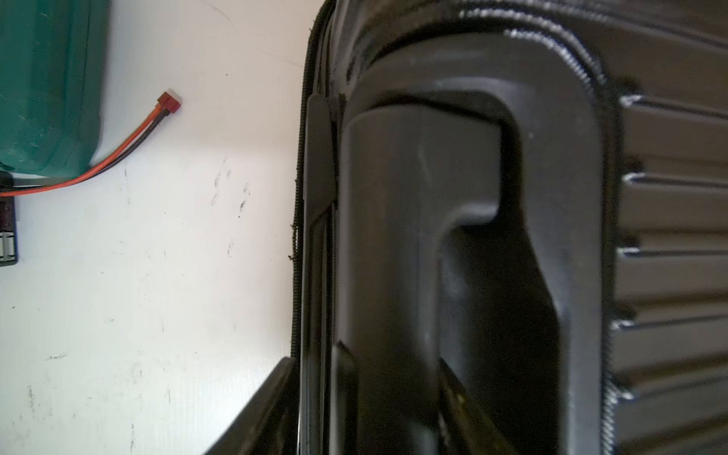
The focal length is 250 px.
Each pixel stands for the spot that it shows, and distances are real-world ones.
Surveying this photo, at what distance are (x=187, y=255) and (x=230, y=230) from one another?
41 mm

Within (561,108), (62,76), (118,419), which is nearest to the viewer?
(561,108)

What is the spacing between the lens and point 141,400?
0.22 m

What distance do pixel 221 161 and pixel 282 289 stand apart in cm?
12.6

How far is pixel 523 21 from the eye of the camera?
6.5 centimetres

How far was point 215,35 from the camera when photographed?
0.23 meters

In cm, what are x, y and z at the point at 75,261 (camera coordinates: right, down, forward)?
(-23.6, 2.8, 20.8)

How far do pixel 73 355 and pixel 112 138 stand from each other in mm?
171

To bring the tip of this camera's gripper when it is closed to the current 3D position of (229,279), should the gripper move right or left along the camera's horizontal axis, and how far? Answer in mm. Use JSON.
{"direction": "left", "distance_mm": 124}

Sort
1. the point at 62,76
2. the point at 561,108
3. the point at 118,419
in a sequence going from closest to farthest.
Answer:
the point at 561,108
the point at 62,76
the point at 118,419

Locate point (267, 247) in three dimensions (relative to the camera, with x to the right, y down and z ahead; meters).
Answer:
(-0.092, 0.019, 0.245)

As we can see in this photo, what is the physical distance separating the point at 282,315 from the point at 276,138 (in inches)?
6.34

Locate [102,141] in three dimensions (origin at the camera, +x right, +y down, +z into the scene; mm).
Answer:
(-218, -66, 213)

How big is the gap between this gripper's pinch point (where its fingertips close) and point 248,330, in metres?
0.19

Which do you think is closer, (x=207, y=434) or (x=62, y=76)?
(x=62, y=76)

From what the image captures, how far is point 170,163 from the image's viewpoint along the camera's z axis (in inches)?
8.85

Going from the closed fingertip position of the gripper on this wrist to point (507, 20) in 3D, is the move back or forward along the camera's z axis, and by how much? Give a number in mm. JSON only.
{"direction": "back", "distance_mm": 31}

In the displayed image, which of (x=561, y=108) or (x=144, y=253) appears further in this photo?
(x=144, y=253)

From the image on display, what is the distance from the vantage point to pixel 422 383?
2.38 inches

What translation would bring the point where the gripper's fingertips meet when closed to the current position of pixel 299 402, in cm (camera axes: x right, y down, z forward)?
(-2.3, 1.0, -0.3)

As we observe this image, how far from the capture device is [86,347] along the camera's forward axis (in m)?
0.21

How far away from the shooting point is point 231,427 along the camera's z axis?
6.3 cm

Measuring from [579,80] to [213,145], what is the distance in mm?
257

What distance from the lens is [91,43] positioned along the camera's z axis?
0.19 m

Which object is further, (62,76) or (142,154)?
(142,154)

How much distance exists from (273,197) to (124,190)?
0.396ft

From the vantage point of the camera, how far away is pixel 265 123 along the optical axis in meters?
0.24
